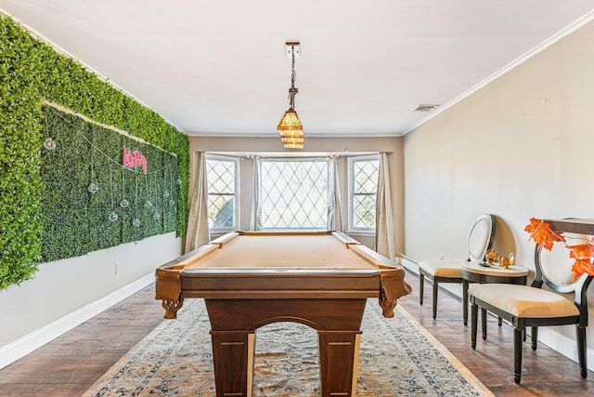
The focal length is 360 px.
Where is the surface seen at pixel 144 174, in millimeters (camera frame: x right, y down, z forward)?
(-1857, -293, 4406)

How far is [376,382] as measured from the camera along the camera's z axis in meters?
2.15

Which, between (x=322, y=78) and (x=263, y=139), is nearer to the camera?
(x=322, y=78)

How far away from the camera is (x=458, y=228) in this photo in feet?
13.5

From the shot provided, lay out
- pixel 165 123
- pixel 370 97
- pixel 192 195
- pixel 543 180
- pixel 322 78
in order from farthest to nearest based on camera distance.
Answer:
pixel 192 195
pixel 165 123
pixel 370 97
pixel 322 78
pixel 543 180

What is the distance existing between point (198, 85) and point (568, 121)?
123 inches

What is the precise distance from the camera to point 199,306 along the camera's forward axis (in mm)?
3754

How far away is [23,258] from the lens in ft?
7.86

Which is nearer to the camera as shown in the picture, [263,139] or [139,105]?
[139,105]

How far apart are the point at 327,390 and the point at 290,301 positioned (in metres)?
0.47

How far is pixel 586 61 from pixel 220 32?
7.94ft

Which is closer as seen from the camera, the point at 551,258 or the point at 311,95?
the point at 551,258

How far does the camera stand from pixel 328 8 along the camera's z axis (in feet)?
7.11

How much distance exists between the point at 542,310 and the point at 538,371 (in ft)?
1.56

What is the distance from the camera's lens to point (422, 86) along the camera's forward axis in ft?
12.1

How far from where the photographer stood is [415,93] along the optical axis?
390cm

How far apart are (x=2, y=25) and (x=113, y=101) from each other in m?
1.41

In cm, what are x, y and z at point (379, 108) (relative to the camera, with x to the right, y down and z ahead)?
(102, -112, 450)

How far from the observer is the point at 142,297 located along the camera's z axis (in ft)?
13.3

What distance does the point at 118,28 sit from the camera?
2.43m

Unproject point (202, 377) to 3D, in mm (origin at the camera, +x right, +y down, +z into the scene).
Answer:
(-574, 1086, 2209)

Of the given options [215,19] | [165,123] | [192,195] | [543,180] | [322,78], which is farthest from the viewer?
[192,195]

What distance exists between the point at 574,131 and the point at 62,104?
3757 millimetres
